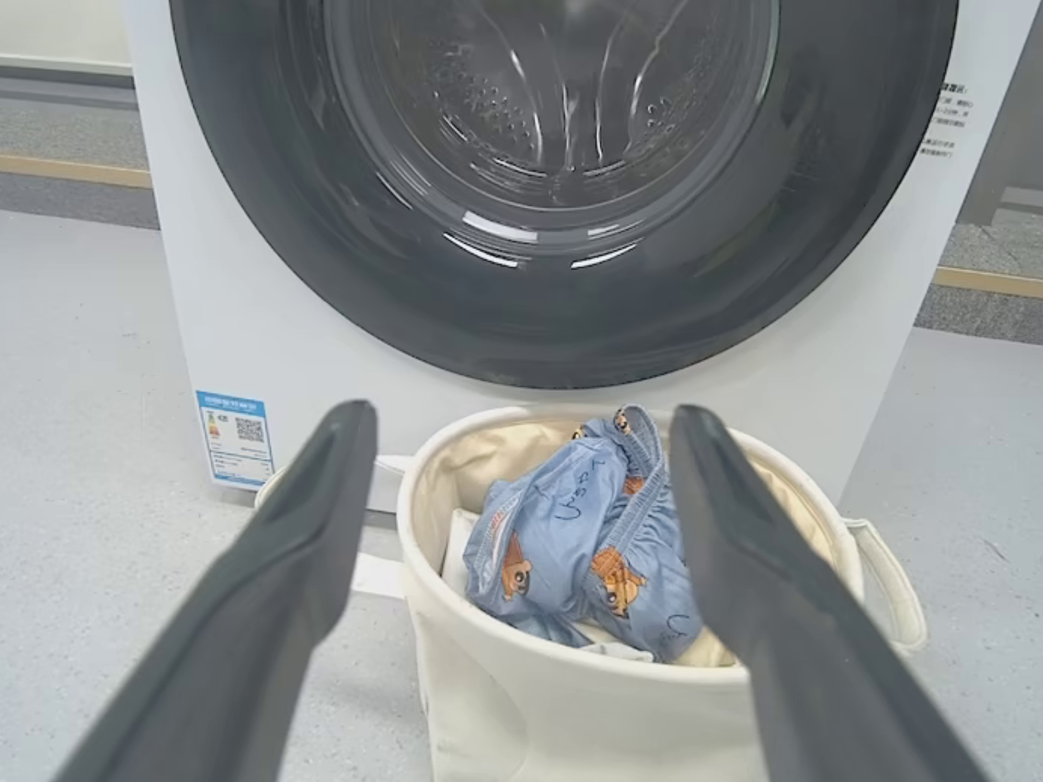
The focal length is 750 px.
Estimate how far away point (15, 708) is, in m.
0.58
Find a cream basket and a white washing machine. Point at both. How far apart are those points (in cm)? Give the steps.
Cream basket: at (579, 754), depth ~ 47.9 cm
White washing machine: at (219, 273), depth ~ 62.6 cm
Offset in the image plane ~ 43.9 cm
Depth offset = 62.6 - 47.9 = 14.7 cm
Total distance = sqrt(offset in the image plane**2 + depth offset**2) = sqrt(43.9**2 + 14.7**2) = 46.3 cm
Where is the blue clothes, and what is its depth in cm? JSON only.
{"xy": [571, 543], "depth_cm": 50.2}
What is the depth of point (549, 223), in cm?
57.1
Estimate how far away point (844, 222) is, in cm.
49.1
